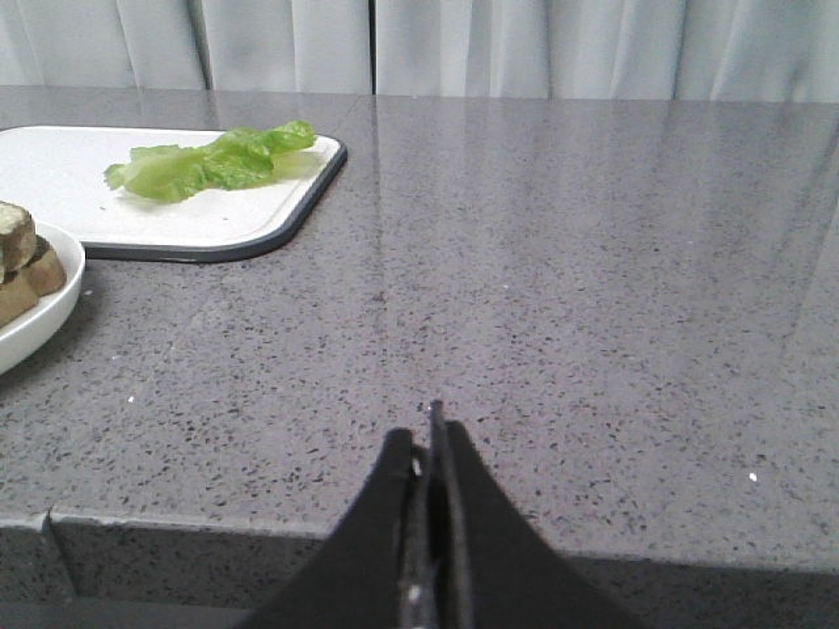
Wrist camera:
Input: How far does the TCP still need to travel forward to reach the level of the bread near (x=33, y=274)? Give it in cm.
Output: 18.2
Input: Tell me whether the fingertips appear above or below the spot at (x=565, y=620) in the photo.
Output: above
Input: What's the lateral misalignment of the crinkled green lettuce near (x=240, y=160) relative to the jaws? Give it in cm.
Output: left by 12.7
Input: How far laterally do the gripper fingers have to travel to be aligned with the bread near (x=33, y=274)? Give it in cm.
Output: left by 17.8
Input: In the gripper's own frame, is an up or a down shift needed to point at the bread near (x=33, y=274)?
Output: down
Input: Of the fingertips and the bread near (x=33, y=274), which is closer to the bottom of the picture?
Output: the fingertips
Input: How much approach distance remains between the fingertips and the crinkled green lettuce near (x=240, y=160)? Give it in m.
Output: 0.355
